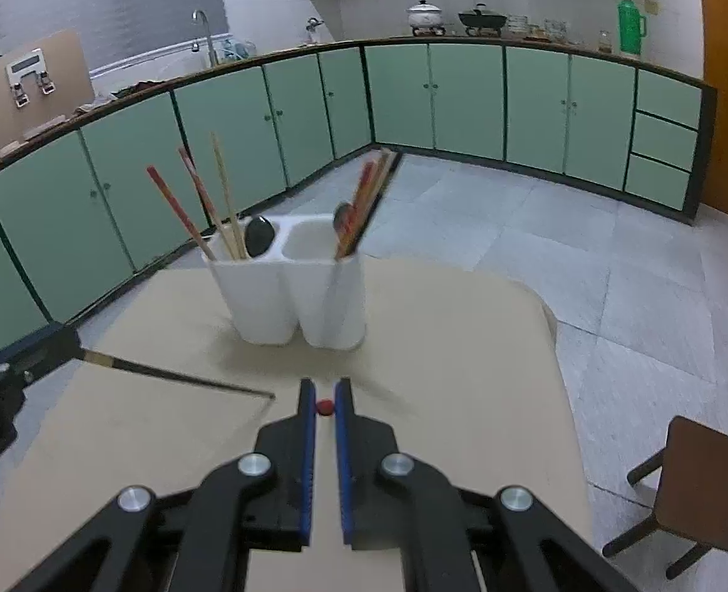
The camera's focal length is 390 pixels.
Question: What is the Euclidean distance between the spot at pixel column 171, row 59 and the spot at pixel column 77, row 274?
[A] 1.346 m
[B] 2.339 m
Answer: A

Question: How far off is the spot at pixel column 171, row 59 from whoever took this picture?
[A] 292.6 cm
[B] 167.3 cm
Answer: B

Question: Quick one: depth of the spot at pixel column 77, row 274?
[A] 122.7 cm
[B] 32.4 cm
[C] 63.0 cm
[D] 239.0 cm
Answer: A

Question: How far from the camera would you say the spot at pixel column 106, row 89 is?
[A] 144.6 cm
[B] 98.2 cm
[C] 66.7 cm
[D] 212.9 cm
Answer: A

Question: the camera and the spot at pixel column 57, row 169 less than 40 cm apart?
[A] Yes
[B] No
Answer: B

